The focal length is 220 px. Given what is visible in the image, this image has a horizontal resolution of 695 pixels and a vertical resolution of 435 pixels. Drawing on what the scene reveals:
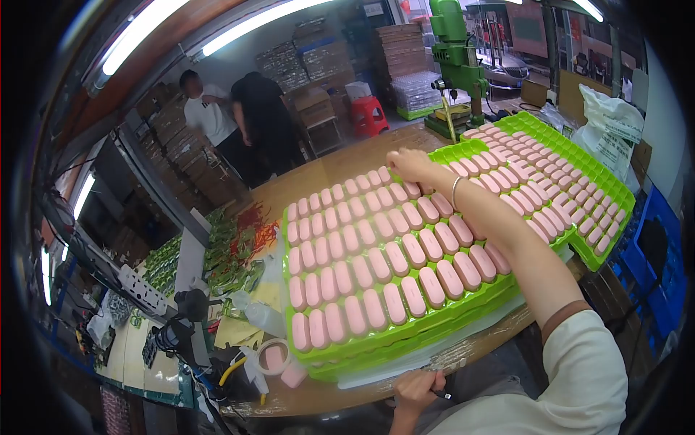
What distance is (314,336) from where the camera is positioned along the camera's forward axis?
1.000ft

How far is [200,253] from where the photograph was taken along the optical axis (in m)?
0.67

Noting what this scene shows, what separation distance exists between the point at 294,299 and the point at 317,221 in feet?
0.58

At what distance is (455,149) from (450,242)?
12.80 inches

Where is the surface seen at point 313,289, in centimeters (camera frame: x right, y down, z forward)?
(-7.7, 11.1, 36.4)

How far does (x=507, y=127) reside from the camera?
606mm

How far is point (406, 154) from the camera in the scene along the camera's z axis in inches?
17.44

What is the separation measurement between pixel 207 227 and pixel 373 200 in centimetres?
71.1

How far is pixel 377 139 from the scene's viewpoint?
932 mm

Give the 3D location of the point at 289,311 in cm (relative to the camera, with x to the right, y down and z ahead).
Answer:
(-12.1, 15.3, 35.7)

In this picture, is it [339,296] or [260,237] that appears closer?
[339,296]

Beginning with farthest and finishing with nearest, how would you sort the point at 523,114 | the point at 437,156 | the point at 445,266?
the point at 523,114
the point at 437,156
the point at 445,266

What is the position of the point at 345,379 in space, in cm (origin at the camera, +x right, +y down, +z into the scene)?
(-2.3, 28.0, 33.1)

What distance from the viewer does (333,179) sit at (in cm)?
80.2

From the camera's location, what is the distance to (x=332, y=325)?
313 mm

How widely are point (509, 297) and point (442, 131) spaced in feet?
2.26

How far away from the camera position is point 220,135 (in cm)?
192.1

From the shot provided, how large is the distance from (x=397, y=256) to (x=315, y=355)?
205 millimetres

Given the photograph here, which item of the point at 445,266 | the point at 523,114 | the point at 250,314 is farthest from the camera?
the point at 523,114

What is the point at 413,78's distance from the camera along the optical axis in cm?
248.6

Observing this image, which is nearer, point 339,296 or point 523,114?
point 339,296

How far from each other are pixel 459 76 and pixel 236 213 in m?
1.02
